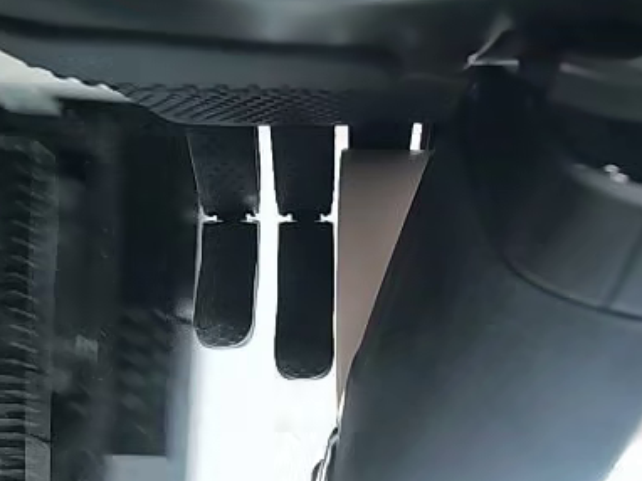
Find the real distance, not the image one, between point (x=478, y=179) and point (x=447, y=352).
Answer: 25 mm
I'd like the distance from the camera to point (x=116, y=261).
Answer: 556 mm
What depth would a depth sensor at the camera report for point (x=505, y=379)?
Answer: 67 mm
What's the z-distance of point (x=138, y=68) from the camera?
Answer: 62 mm
